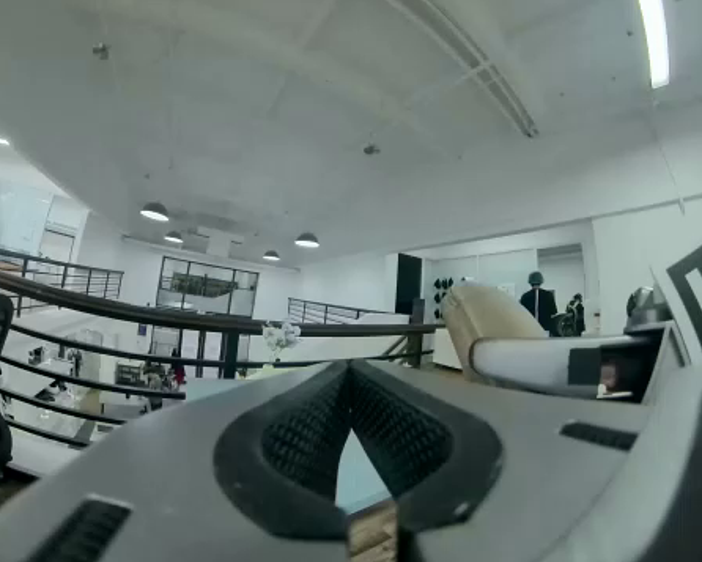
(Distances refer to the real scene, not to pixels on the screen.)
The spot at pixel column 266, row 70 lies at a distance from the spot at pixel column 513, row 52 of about 257 centimeters.
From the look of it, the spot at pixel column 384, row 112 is 243 centimeters from the camera.
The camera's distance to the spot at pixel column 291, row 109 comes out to 254 centimeters.
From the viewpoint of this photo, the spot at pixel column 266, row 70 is 192 centimeters away.
